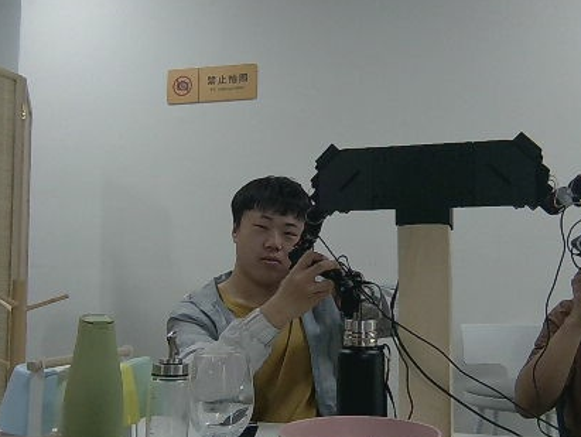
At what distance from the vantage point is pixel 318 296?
127.9 centimetres

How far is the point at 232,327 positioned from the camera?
1336 millimetres

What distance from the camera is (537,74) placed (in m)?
2.493

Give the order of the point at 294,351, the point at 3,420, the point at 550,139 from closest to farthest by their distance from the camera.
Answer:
the point at 3,420 → the point at 294,351 → the point at 550,139

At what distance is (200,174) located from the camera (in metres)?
2.787

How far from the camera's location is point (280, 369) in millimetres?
1548

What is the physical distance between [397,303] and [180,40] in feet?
6.626

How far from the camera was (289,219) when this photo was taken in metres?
1.599

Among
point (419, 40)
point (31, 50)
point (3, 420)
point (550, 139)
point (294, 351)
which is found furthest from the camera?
point (31, 50)

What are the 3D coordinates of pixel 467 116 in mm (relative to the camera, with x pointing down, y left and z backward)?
(-391, -681, -2542)

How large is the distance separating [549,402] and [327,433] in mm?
757

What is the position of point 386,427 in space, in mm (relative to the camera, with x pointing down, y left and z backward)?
(278, -128, -855)

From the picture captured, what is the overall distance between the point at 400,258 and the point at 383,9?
1724 mm

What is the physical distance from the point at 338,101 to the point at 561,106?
0.850 metres

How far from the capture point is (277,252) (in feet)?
5.260

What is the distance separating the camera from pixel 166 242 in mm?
2784

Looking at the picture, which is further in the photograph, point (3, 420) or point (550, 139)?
point (550, 139)

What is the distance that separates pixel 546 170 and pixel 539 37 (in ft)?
5.014

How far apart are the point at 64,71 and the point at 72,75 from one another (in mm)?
49

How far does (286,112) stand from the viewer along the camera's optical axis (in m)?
2.727

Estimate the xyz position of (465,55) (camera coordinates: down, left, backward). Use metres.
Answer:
(-0.629, -0.680, -2.572)

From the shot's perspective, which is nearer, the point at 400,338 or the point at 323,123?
the point at 400,338

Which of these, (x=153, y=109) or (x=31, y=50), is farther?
(x=31, y=50)
